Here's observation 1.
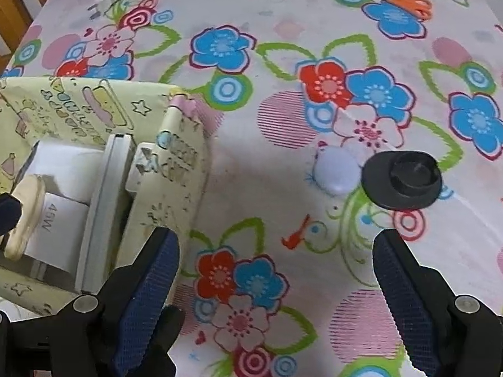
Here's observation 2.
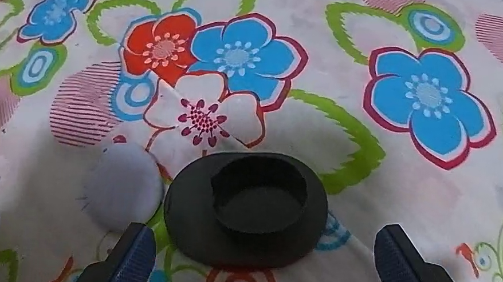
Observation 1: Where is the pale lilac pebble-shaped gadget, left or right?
right
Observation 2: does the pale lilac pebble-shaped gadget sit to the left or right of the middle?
left
